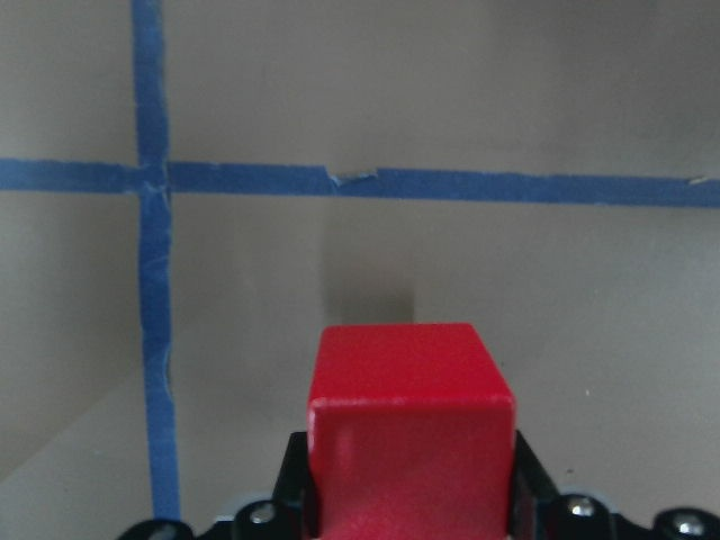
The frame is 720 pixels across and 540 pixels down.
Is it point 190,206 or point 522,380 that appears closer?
point 190,206

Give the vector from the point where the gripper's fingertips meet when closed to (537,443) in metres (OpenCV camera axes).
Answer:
(0.052, 0.006, 0.033)

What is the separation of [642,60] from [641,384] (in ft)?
0.37

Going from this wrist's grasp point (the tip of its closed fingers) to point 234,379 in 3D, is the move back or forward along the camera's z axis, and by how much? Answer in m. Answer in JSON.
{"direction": "forward", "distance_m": 0.020}

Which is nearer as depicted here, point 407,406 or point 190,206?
point 407,406

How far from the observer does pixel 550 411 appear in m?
0.19

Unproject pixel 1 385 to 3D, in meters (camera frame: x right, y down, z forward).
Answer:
(-0.124, 0.040, 0.177)

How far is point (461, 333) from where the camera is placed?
0.16m

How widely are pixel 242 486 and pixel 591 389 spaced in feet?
0.43

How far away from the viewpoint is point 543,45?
159 mm

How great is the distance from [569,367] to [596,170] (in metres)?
0.07

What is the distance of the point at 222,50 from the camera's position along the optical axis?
15.5cm

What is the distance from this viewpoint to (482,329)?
181 mm

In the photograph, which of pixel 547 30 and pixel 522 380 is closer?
pixel 547 30

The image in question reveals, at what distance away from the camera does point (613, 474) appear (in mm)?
198

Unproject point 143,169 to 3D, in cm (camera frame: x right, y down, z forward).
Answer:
(-6.9, -3.1, 16.2)

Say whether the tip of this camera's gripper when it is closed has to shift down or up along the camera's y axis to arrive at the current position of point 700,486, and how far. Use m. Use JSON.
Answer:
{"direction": "down", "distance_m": 0.026}

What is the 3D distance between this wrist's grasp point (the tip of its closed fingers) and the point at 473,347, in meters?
0.04

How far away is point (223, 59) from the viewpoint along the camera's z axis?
0.15 metres

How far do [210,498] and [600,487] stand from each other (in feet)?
0.48

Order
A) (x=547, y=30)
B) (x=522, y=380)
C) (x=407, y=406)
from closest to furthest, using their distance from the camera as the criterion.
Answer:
(x=407, y=406) < (x=547, y=30) < (x=522, y=380)

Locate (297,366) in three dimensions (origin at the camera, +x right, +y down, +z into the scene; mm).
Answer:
(-23, 34, 181)

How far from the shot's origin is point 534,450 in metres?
0.19

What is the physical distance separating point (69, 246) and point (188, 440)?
78 mm

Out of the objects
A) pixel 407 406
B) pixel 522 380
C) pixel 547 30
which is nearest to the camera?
pixel 407 406

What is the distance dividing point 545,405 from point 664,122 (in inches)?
4.10

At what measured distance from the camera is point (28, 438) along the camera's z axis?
0.18 metres
